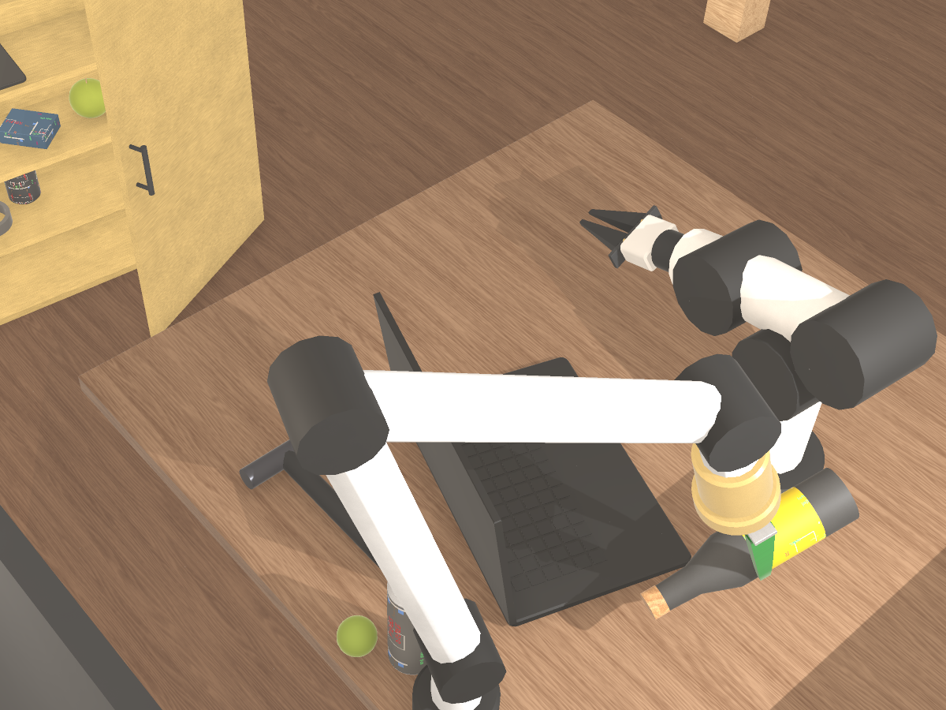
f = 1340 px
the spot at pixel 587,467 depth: 5.1ft.
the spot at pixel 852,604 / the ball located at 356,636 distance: 1.8ft.
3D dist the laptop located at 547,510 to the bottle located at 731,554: 0.9ft.
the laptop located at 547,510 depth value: 5.0ft.
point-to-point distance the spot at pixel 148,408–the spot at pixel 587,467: 1.8ft.
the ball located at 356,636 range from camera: 4.5ft.
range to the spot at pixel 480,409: 3.2ft.
